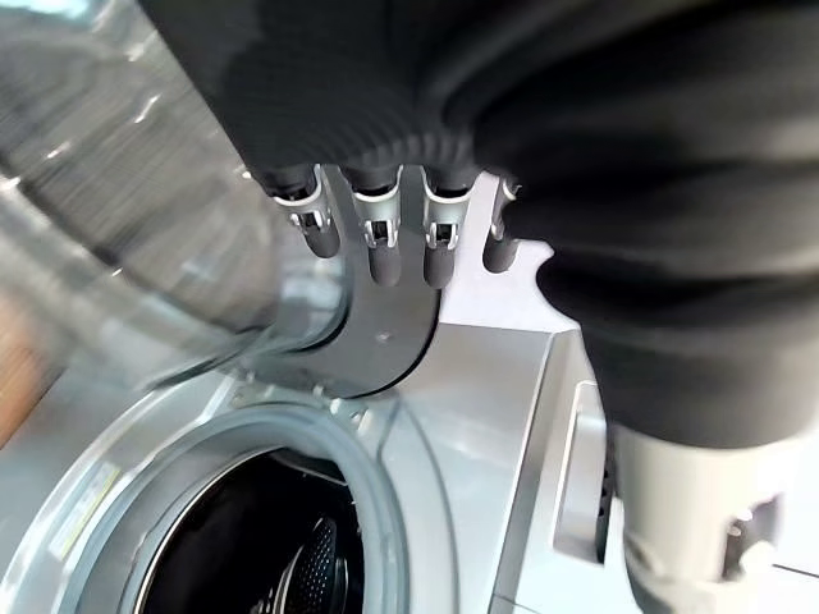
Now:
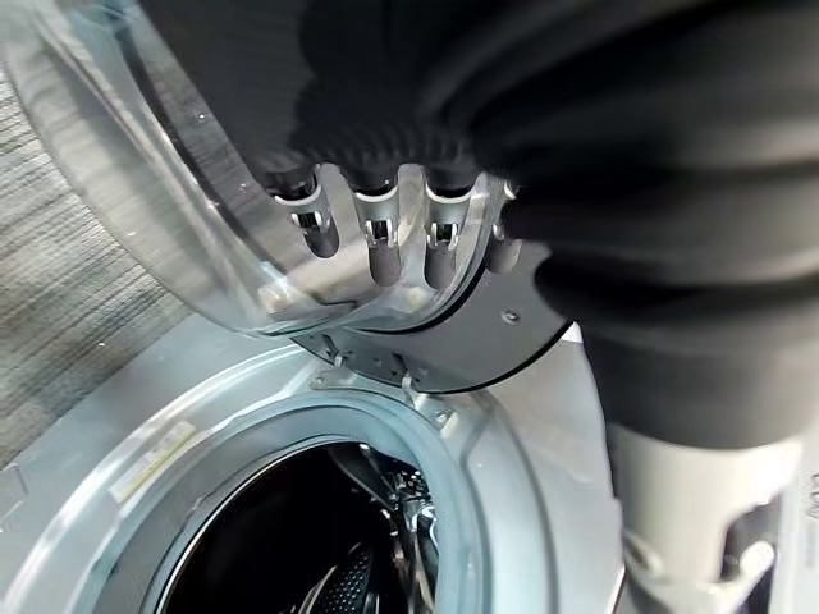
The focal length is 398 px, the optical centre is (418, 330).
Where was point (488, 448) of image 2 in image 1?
[397, 442]
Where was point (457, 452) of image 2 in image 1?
[373, 447]
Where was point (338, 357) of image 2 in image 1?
[249, 375]
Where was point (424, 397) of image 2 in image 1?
[337, 401]
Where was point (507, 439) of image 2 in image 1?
[412, 431]
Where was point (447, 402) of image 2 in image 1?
[360, 400]
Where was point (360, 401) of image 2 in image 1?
[278, 413]
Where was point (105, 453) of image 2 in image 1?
[35, 512]
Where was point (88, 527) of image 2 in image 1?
[39, 586]
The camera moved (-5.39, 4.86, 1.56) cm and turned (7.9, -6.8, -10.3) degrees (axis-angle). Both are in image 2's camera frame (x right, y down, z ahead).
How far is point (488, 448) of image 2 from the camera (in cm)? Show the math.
Same point in image 1: (397, 442)
Lens distortion: small
With the camera's turn undone = (397, 442) rotated by (-7.9, 6.8, 10.3) degrees = (418, 502)
Disparity in x = 418 - 488 = -70 px
Pixels from centre = 418 - 418 = 0 px
Depth = (focal length * move right - pixels from centre * move ahead) / disparity = (398 * (-5.39) - 0 * 1.56) / (-70) = (-2145.22 - 0) / (-70) = -2145.22 / (-70) = 30.6 cm
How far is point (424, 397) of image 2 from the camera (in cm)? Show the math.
Same point in image 1: (337, 401)
Lens distortion: small
With the camera's turn undone = (337, 401) rotated by (-7.9, 6.8, 10.3) degrees = (367, 445)
Disparity in x = 367 - 424 = -57 px
Pixels from centre = 367 - 418 = -51 px
Depth = (focal length * move right - pixels from centre * move ahead) / disparity = (398 * (-5.39) - (-51) * 1.56) / (-57) = (-2145.22 - (-79.56)) / (-57) = -2065.66 / (-57) = 36.2 cm
